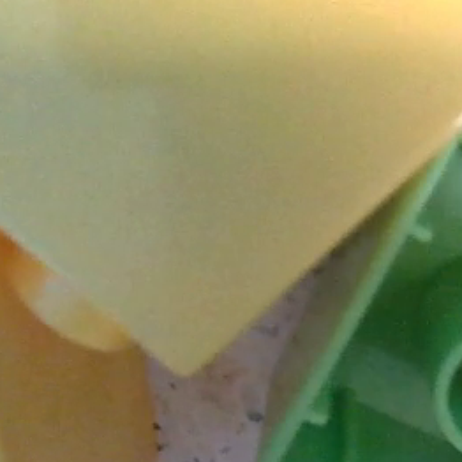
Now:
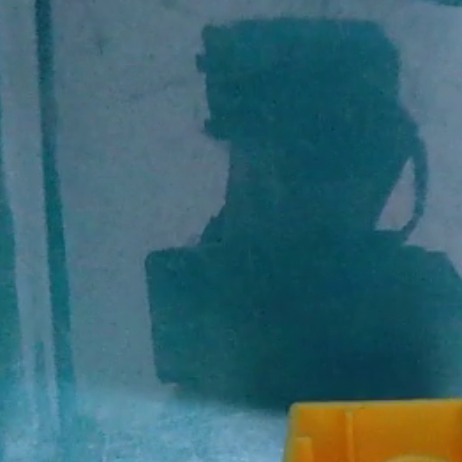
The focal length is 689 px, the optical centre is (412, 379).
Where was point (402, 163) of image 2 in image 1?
out of view
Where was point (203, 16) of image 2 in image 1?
out of view
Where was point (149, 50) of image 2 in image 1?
out of view
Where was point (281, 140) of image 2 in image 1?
out of view
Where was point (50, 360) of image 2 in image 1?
out of view
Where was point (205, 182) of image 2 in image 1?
out of view
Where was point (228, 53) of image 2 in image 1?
out of view
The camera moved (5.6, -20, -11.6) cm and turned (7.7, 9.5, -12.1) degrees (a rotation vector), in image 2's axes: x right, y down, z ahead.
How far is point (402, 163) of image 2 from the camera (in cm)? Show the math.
In image 1: out of view, so can't triangulate
Depth ≈ 10.4 cm
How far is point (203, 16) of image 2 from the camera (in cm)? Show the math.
In image 1: out of view, so can't triangulate
Depth ≈ 9.2 cm
